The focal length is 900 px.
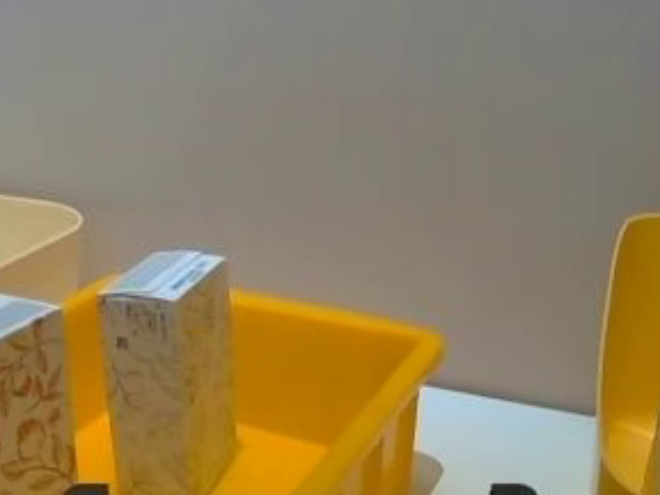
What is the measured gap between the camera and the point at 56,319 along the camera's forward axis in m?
0.329

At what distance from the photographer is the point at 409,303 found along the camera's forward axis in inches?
20.52

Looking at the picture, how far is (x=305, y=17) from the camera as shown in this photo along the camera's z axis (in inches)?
19.41

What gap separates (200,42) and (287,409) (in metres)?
0.214

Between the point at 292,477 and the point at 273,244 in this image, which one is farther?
the point at 273,244

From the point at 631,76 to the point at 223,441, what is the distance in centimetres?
26.2

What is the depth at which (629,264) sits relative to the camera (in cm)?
45.0

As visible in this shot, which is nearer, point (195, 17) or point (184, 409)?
point (184, 409)

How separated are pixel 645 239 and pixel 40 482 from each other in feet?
0.995

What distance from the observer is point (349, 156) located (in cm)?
50.7

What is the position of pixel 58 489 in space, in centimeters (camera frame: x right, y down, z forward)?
(-10.7, 9.6, 34.2)

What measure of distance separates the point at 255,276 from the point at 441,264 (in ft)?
0.370

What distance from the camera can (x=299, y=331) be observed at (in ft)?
1.420

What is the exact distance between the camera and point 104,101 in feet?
1.785

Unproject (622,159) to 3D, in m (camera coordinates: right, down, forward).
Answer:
(0.144, -0.043, 0.467)

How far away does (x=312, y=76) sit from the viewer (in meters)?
0.501

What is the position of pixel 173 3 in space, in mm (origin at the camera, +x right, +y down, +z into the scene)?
(-89, -136, 513)

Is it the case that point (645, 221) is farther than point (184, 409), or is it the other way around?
point (645, 221)

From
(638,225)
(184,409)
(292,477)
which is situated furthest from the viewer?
(638,225)

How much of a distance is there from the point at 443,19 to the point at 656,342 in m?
0.195

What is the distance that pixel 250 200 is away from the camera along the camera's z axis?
0.533 metres

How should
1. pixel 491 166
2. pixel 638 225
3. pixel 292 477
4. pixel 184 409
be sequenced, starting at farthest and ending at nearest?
pixel 491 166
pixel 638 225
pixel 292 477
pixel 184 409

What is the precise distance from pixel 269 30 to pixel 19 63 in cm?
16.8
